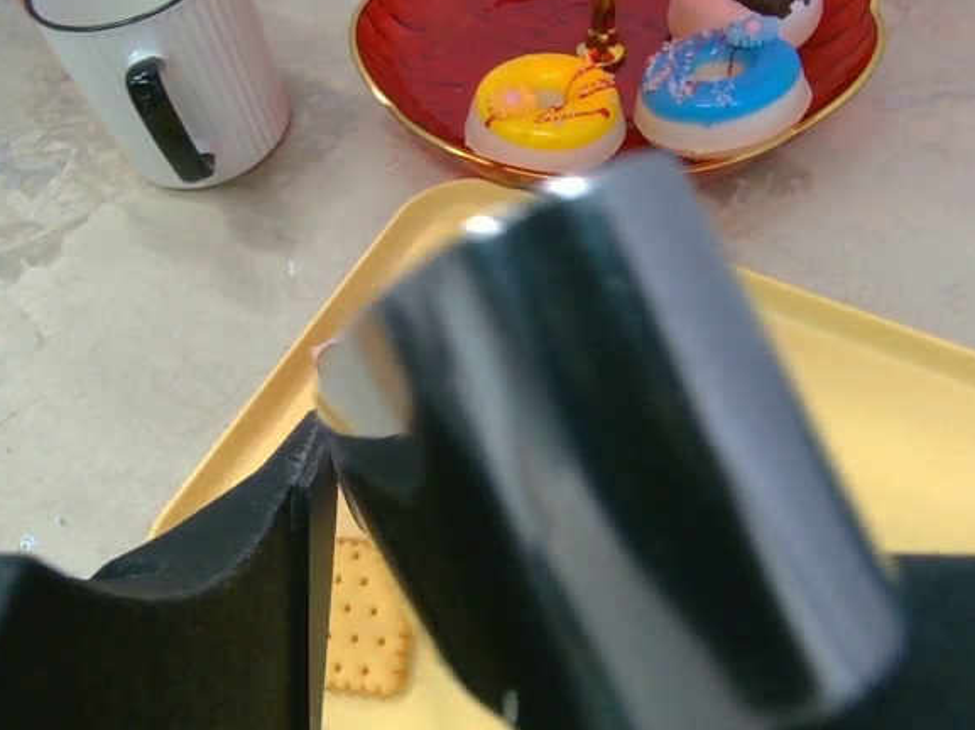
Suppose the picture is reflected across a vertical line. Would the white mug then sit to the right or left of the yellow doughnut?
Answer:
Right
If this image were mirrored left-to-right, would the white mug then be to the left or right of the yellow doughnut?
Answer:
Right
